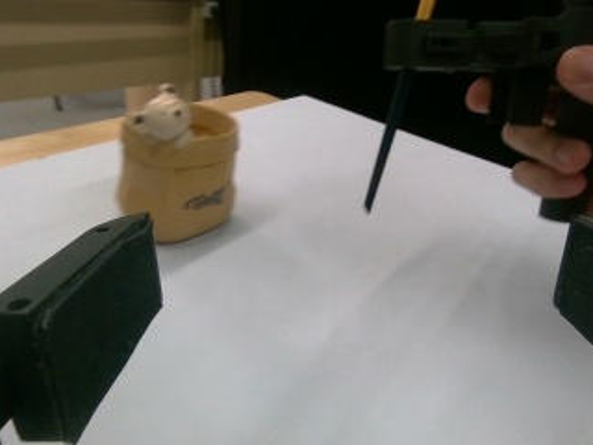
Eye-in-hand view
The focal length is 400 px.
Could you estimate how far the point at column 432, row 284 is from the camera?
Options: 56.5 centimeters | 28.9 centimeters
28.9 centimeters
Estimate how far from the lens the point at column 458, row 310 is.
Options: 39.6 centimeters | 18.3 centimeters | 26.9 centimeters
26.9 centimeters
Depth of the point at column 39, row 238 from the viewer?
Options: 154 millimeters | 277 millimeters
277 millimeters
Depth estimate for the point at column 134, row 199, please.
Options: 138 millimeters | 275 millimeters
275 millimeters
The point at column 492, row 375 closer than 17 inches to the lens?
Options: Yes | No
Yes
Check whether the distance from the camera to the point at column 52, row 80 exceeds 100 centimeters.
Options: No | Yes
Yes
